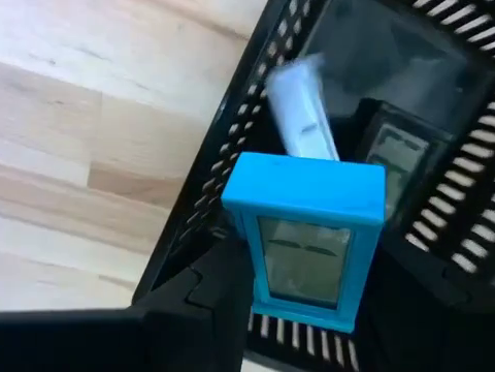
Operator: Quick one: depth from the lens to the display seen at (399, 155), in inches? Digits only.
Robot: 6
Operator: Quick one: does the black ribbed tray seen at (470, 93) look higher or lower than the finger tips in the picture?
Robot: higher
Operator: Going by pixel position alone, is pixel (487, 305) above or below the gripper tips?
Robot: below
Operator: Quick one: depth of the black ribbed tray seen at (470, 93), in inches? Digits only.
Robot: 6
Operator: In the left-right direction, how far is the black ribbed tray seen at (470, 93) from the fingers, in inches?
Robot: right by 3
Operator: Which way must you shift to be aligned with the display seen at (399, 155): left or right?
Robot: right
